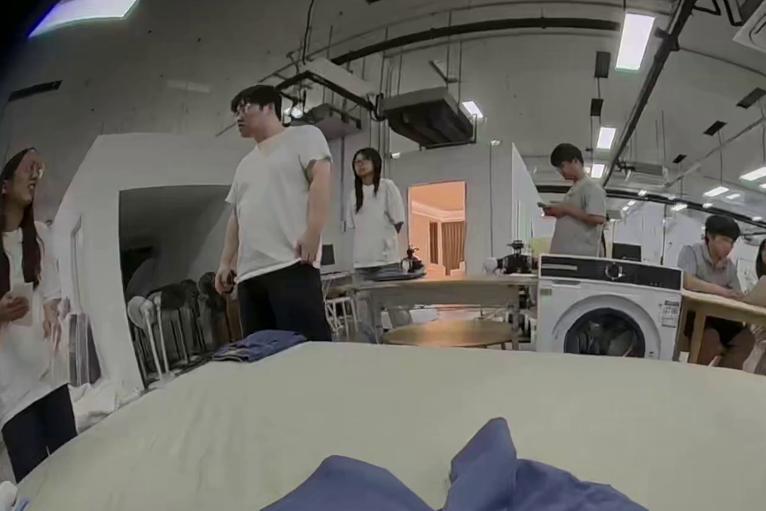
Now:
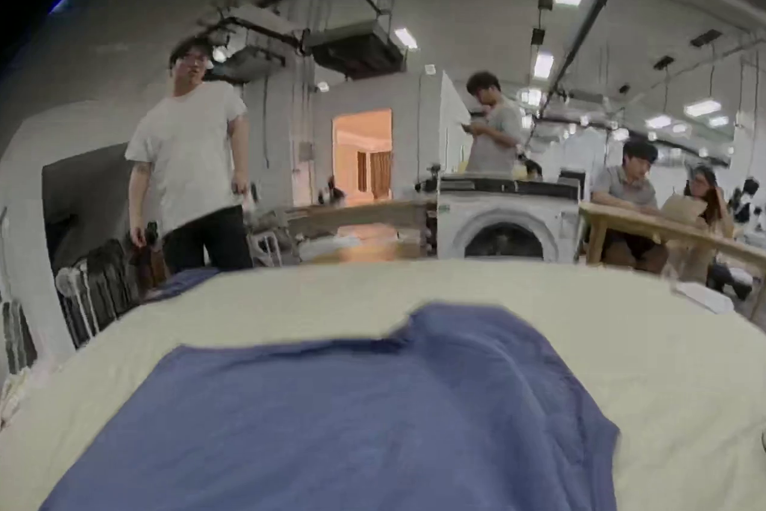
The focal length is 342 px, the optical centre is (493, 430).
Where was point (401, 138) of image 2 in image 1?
[474, 210]
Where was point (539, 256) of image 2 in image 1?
[641, 346]
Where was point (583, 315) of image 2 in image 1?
[746, 444]
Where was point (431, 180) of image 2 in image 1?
[515, 256]
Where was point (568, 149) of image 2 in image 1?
[629, 224]
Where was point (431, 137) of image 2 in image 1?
[503, 211]
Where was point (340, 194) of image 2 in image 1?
[419, 265]
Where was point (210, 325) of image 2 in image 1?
[300, 413]
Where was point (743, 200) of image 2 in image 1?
out of view
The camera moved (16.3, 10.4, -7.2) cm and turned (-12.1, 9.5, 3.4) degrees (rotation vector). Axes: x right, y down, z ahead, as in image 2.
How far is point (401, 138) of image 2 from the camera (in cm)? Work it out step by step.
In image 1: (474, 210)
Lens distortion: too large to triangulate
Depth by eye ≈ 429.1 cm
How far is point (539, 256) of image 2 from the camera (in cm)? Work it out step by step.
In image 1: (641, 346)
Lens distortion: too large to triangulate
Depth by eye ≈ 136.0 cm
